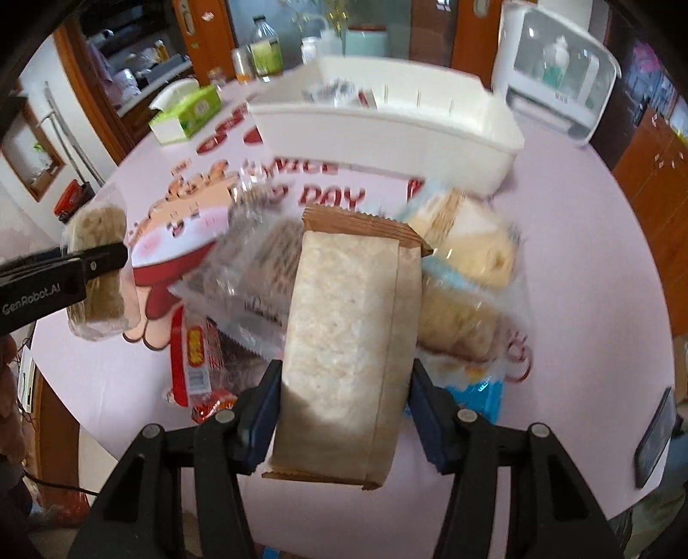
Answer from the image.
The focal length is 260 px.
The way the white bin at (435, 125) must go, vertically in the frame, to land at the beige paper-wrapped packet is down.
the white bin at (435, 125) is the destination; in depth from the camera, the beige paper-wrapped packet goes farther
